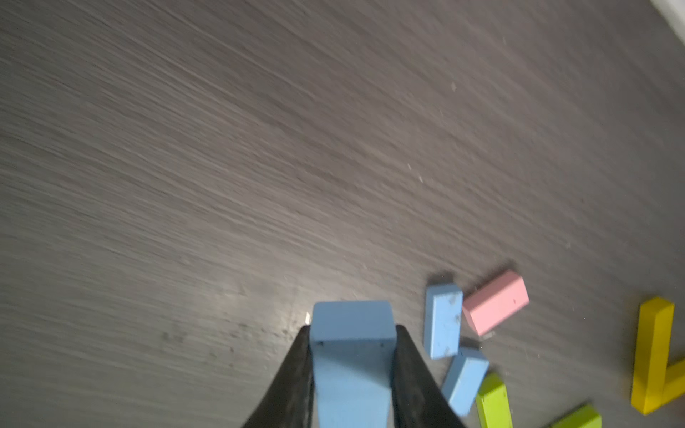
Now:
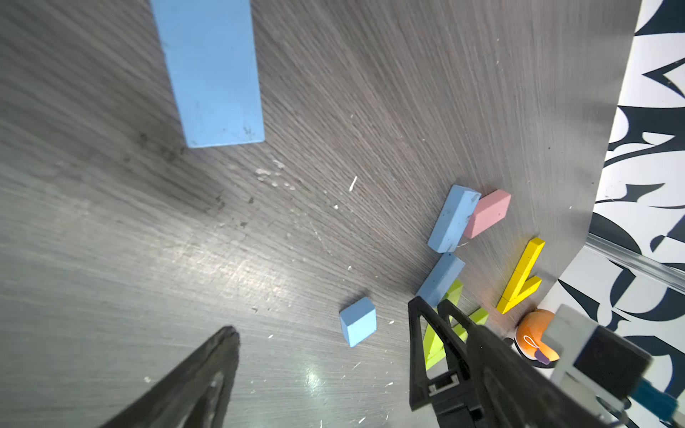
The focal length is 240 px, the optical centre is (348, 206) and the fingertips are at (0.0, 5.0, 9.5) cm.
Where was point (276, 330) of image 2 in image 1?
out of view
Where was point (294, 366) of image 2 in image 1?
out of view
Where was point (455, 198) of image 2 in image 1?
[429, 302]
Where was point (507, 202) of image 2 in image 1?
[524, 283]
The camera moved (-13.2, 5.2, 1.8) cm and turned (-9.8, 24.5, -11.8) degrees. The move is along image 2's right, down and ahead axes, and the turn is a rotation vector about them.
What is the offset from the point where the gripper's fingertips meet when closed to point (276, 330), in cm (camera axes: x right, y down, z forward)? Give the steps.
Match in image 1: out of view, so can't triangulate
Estimated depth ≈ 17.3 cm
Right of the camera ≈ -5.2 cm
Down from the camera ≈ 8.5 cm
Offset = (right, down, depth) - fingertips = (-5.2, 8.5, 17.3) - (0.0, 5.0, 9.5) = (-5.2, 3.5, 7.8) cm
If I closed now, would that point be between the fingertips? no
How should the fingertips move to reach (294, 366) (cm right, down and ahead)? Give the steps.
Match in image 1: out of view, so can't triangulate
Estimated depth ≈ 20.2 cm
Right of the camera ≈ -4.5 cm
Down from the camera ≈ 12.7 cm
Offset = (right, down, depth) - fingertips = (-4.5, 12.7, 20.2) - (0.0, 5.0, 9.5) = (-4.5, 7.7, 10.7) cm
If I closed now, would that point be between the fingertips? no
